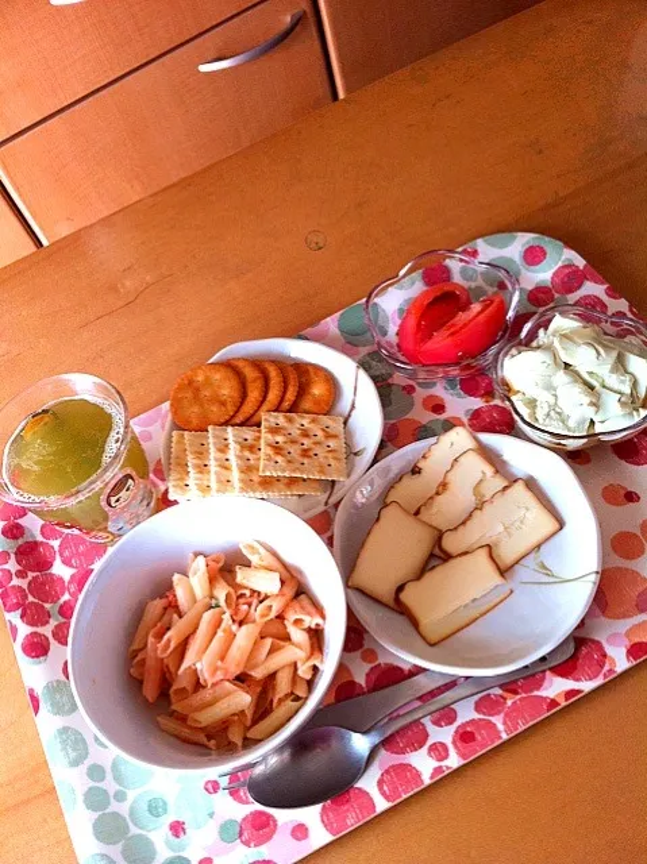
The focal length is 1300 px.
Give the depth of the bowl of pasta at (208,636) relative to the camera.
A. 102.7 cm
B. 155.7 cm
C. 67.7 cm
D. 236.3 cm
C
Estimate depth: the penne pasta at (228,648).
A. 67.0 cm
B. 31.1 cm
A
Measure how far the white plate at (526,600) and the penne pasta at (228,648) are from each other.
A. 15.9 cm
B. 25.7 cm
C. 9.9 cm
A
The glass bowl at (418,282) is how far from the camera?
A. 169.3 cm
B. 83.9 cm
B
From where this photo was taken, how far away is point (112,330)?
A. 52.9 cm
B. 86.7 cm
B
